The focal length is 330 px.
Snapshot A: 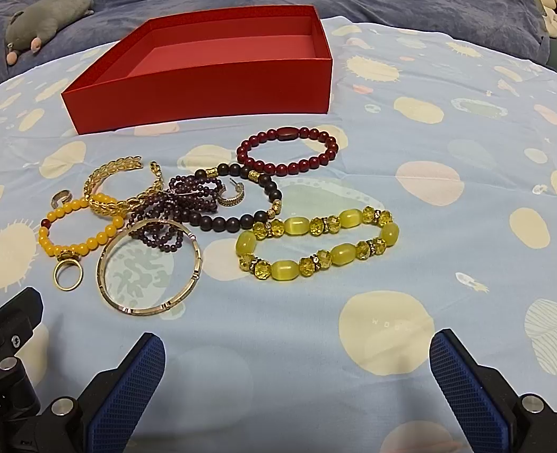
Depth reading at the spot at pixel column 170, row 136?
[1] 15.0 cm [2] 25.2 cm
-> [2]
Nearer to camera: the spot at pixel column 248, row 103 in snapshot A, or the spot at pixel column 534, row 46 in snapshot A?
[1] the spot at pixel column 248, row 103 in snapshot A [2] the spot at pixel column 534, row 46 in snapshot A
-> [1]
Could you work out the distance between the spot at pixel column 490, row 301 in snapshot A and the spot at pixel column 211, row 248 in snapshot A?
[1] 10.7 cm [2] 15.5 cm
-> [2]
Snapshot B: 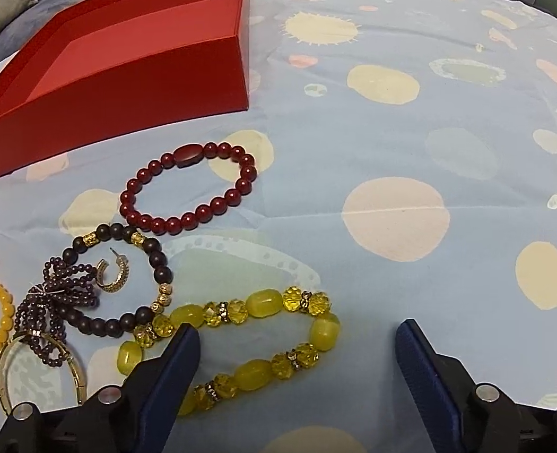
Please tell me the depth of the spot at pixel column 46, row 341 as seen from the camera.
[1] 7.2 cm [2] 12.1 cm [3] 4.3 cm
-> [2]
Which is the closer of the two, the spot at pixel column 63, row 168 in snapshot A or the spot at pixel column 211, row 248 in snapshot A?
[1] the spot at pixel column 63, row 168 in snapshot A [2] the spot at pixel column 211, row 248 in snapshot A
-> [2]
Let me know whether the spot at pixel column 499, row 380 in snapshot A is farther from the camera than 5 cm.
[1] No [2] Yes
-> [2]
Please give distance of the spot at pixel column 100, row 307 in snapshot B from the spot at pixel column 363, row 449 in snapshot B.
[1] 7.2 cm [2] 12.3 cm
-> [2]
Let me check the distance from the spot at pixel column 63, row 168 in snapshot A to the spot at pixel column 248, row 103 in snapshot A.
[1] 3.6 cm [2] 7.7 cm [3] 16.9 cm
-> [3]
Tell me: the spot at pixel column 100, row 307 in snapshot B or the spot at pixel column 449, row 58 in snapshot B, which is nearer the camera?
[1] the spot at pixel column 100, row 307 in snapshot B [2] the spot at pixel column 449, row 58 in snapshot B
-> [1]
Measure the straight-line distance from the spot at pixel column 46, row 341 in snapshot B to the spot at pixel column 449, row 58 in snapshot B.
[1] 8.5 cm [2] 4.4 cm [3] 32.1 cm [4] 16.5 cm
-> [3]
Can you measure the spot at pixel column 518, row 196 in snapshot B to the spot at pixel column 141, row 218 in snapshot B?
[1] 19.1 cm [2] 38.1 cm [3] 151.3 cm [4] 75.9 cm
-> [1]
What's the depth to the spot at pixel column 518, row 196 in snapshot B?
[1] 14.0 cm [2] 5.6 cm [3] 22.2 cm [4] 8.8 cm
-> [1]
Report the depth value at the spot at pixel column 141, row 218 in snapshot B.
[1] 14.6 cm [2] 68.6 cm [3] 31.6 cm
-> [1]
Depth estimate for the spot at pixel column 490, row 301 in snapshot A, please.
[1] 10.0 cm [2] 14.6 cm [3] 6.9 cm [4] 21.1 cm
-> [2]
